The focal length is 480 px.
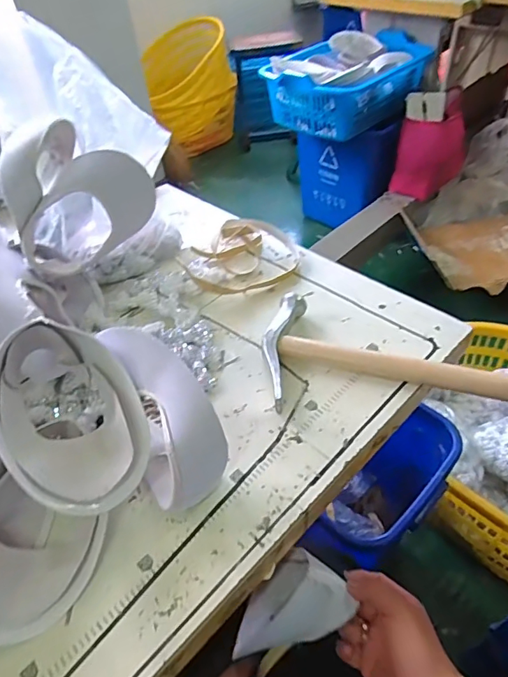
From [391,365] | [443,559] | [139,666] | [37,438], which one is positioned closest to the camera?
[139,666]

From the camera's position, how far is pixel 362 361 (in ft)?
1.556

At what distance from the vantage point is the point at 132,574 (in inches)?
13.99

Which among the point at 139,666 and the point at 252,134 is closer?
the point at 139,666

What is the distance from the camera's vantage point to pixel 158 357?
386 mm

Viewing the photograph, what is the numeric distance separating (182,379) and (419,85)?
1.686 metres

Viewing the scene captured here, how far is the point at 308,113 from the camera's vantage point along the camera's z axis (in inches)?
59.99

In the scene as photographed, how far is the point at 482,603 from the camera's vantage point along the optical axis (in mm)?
987

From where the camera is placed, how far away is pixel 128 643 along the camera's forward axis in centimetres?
32.3

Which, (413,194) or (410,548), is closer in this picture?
(410,548)

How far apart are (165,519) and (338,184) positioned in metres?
1.634

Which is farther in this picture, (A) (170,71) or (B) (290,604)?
(A) (170,71)

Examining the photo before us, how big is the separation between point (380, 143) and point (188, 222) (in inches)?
45.97

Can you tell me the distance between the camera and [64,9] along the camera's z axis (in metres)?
1.596

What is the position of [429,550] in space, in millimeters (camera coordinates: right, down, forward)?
(387, 470, 1056)

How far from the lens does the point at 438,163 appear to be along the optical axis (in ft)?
5.430

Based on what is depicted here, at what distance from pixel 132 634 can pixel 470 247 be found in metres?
1.586

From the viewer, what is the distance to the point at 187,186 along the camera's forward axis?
7.724ft

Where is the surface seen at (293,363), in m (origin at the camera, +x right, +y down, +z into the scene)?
(0.040, 0.026, 0.487)

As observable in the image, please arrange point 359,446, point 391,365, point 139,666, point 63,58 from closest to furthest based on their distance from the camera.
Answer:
point 139,666 < point 359,446 < point 391,365 < point 63,58

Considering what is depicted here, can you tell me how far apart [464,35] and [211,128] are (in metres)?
1.254

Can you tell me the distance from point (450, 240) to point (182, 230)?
1.230 meters

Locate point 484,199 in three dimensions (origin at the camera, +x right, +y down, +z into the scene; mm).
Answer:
(805, -487, 1699)
